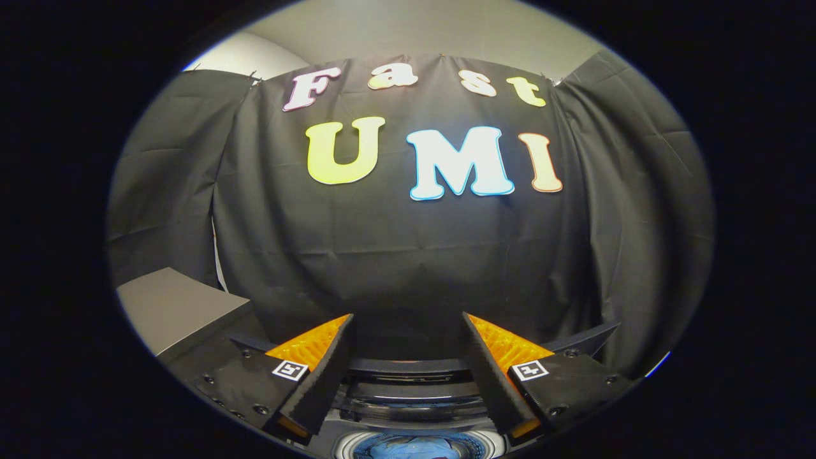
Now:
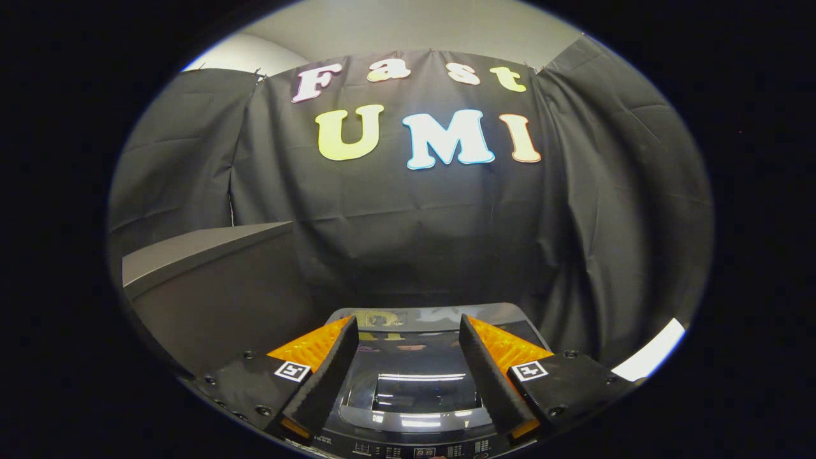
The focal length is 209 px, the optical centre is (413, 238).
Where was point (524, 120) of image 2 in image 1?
[545, 140]
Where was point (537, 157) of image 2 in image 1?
[558, 185]
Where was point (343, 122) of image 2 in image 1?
[337, 137]
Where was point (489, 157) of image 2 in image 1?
[508, 187]
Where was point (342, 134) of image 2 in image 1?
[335, 152]
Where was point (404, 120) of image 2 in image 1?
[408, 137]
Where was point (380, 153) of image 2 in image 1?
[379, 178]
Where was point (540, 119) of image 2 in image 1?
[561, 139]
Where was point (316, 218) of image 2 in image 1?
[303, 252]
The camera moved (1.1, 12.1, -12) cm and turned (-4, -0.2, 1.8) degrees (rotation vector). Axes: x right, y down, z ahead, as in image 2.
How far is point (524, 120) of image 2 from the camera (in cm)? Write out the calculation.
Match in image 1: (545, 140)
Lens distortion: too large to triangulate
Depth: about 74.9 cm
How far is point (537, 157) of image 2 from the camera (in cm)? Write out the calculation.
Match in image 1: (558, 185)
Lens distortion: too large to triangulate
Depth: about 76.9 cm
